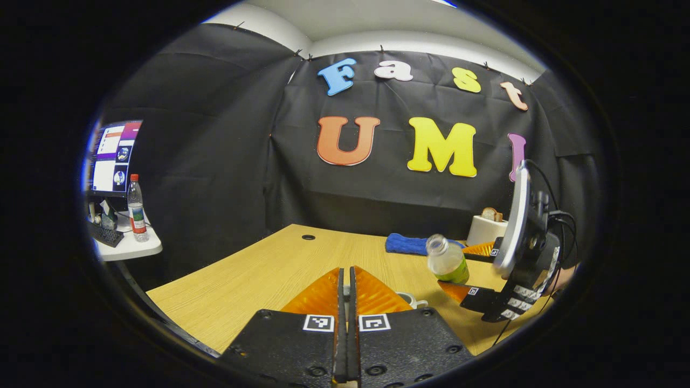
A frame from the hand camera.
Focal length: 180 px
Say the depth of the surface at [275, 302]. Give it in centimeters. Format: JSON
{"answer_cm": 24.3}

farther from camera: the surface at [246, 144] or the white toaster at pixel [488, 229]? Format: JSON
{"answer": "surface at [246, 144]"}

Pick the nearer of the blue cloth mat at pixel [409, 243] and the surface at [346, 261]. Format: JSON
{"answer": "surface at [346, 261]"}

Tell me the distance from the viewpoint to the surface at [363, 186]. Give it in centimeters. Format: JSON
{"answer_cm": 76.3}

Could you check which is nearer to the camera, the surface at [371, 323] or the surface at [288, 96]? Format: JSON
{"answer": "surface at [371, 323]"}

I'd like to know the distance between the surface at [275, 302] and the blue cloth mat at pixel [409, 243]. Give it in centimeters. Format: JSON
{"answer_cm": 52.6}

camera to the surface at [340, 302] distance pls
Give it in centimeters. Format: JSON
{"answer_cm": 9.0}

